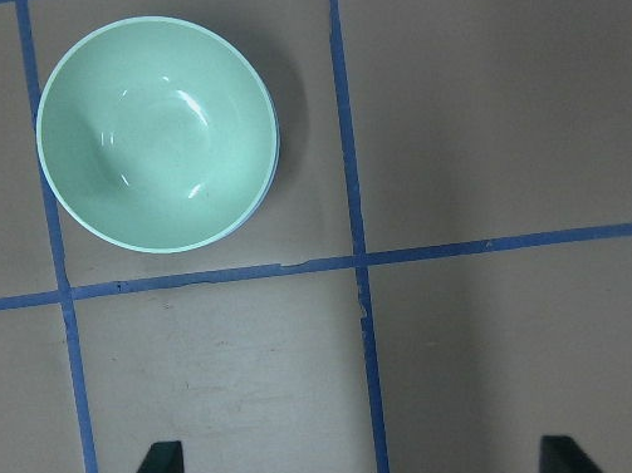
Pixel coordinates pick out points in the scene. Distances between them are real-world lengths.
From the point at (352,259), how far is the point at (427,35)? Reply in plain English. My estimate is 7 inches.
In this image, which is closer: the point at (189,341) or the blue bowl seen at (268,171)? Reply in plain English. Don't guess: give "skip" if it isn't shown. Should be the blue bowl seen at (268,171).
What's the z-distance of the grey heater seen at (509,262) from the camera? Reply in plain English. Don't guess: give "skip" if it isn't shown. skip
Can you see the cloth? nope
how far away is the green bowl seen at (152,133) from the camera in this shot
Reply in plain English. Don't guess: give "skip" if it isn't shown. The depth is 18 inches.
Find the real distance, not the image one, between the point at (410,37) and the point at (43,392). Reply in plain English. Looks like 16 inches.
